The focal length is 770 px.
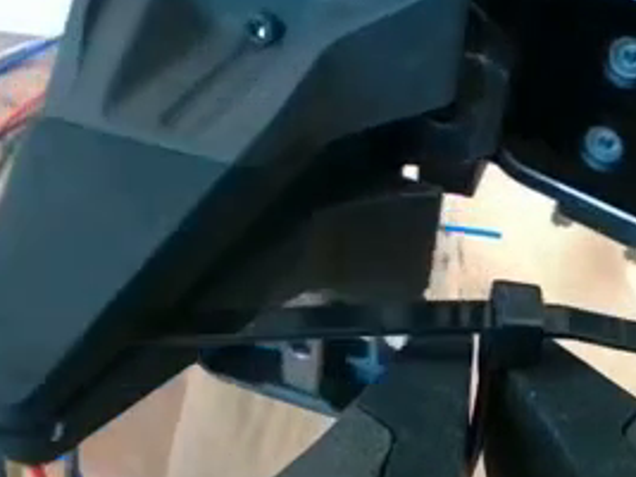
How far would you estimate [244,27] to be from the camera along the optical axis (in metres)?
0.116

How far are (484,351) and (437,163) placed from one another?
0.057 m

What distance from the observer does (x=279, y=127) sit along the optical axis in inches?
4.07

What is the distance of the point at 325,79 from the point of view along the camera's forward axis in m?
0.108

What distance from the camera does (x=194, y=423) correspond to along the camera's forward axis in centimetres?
22.5

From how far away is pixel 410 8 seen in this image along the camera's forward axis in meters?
0.108

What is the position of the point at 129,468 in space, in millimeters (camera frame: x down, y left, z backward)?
(60, 48, -209)

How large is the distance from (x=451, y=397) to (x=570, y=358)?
1.8 cm

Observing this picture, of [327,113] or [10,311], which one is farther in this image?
[327,113]

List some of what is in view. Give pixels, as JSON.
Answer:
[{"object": "ziptie", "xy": [582, 327]}]

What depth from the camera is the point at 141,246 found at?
9.2 centimetres

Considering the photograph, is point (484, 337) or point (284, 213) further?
point (284, 213)

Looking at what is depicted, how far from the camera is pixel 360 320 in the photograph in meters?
0.104

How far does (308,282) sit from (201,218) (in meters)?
0.040

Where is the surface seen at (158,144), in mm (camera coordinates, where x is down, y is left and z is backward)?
(-12, 20, -99)

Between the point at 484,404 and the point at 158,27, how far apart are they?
0.070m

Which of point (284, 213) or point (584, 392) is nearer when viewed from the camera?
point (584, 392)

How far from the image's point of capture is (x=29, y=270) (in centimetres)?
9.1
